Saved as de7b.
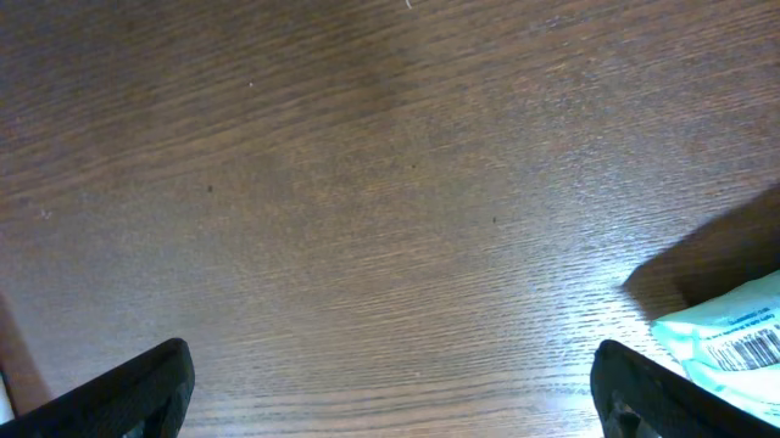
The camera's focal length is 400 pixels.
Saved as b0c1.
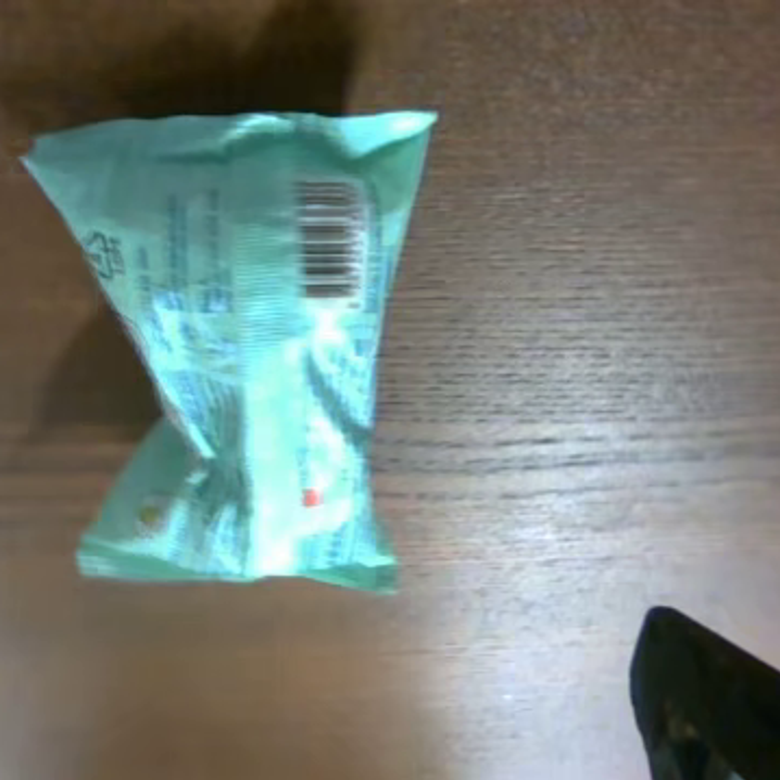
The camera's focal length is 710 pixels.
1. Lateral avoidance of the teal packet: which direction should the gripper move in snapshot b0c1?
right
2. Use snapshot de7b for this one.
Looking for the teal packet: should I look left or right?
right
